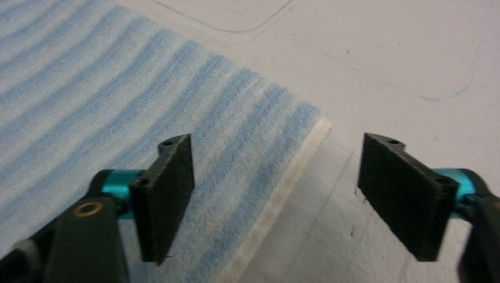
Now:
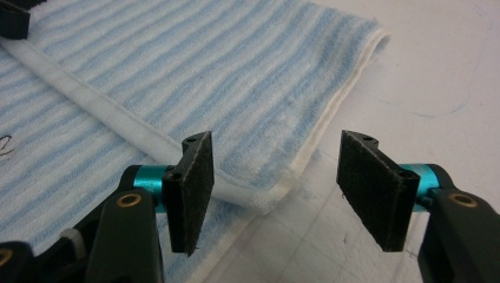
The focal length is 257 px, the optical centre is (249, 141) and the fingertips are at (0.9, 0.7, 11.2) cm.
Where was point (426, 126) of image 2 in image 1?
[430, 110]
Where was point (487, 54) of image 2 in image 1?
[489, 34]
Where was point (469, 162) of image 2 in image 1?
[474, 147]
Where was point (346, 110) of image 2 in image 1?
[349, 92]
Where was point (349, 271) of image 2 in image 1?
[357, 267]
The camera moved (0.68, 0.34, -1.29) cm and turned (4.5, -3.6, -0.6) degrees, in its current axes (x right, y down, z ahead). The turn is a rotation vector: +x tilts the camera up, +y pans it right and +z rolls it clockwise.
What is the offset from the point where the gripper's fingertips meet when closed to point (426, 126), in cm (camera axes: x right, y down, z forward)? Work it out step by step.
In image 1: (430, 110)
Lens distortion: small
With the camera's turn undone = (430, 110) rotated by (-4.5, 3.6, 0.6) degrees = (454, 131)
Shift in x = 454 - 426 = 28 px
Pixels from centre = 454 - 249 = 205 px
Depth = (focal length · move right - pixels from centre · move ahead) / shift = (257 · 0.68 - 205 · (-1.29)) / 28 = (174.76 - (-264.45)) / 28 = 439.21 / 28 = 15.7 cm
Right of the camera = (x - centre x) · depth / focal length = (426 - 249) · 15.7 / 257 = 10.8 cm
Down from the camera = (y - centre y) · depth / focal length = (126 - 141) · 15.7 / 257 = -0.9 cm
Offset = (right, down, depth) - fingertips = (10.8, -0.9, 15.7) - (0.9, 0.7, 11.2) = (9.9, -1.6, 4.5) cm
Between the fingers? no
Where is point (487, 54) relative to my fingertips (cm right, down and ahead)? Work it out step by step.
In image 1: (489, 34)
Lens distortion: small
With the camera's turn undone = (489, 34) rotated by (-4.5, 3.6, 0.6) degrees = (514, 54)
Shift in x = 514 - 487 = 27 px
Pixels from centre = 514 - 249 = 265 px
Depth = (focal length · move right - pixels from centre · move ahead) / shift = (257 · 0.68 - 265 · (-1.29)) / 27 = (174.76 - (-341.85)) / 27 = 516.61 / 27 = 19.1 cm
Right of the camera = (x - centre x) · depth / focal length = (487 - 249) · 19.1 / 257 = 17.7 cm
Down from the camera = (y - centre y) · depth / focal length = (54 - 141) · 19.1 / 257 = -6.5 cm
Offset = (right, down, depth) - fingertips = (17.7, -6.5, 19.1) - (0.9, 0.7, 11.2) = (16.8, -7.2, 7.9) cm
Between the fingers? no
